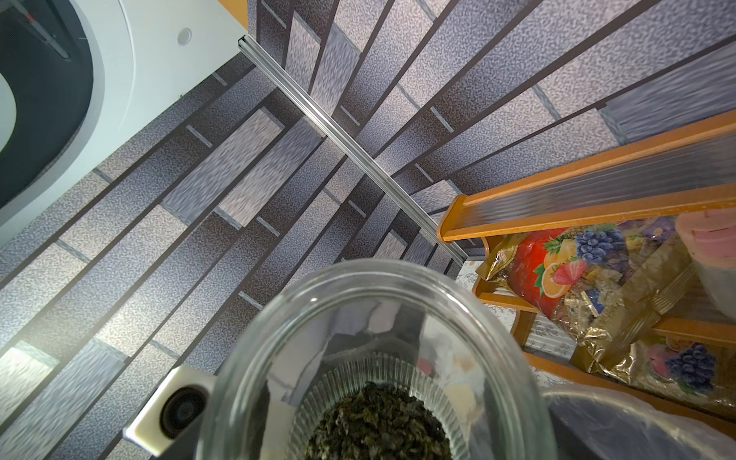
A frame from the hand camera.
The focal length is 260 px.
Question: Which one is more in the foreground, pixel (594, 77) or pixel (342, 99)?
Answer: pixel (594, 77)

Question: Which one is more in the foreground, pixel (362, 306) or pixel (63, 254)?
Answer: pixel (362, 306)

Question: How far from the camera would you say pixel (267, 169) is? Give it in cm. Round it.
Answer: 75 cm

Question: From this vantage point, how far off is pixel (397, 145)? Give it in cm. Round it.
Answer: 74 cm

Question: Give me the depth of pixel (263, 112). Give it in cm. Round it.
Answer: 76 cm

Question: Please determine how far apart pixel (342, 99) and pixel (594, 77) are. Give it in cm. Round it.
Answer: 54 cm

